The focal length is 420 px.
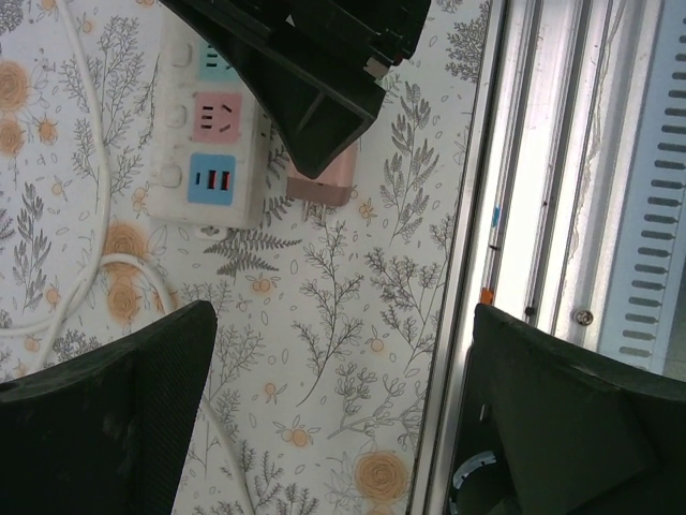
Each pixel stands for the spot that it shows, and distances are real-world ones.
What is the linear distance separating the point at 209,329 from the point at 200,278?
19.3 centimetres

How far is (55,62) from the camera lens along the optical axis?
1.120 feet

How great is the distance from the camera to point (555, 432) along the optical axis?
0.09 meters

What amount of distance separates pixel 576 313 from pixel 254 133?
24.6 cm

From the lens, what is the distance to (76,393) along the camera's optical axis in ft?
0.24

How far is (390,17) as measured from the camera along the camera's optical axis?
0.531ft

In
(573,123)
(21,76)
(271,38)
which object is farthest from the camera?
(21,76)

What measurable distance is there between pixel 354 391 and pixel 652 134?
0.26m

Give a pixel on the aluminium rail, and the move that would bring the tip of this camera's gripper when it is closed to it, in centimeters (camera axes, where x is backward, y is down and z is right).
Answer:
(536, 161), offset (-12.9, -8.3, 13.1)

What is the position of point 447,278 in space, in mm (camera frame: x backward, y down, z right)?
(-292, 14, 75)

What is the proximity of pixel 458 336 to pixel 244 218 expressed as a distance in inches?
6.63

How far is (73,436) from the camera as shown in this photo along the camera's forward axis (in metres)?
0.07

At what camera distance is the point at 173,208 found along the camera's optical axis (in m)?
0.29

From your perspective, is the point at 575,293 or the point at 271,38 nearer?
the point at 271,38

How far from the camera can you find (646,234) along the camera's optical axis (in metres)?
0.27

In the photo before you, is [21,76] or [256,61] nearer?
[256,61]

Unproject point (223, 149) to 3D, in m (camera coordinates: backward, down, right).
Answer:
(-0.286, -0.074, -0.079)

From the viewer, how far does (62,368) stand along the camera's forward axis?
0.09 meters
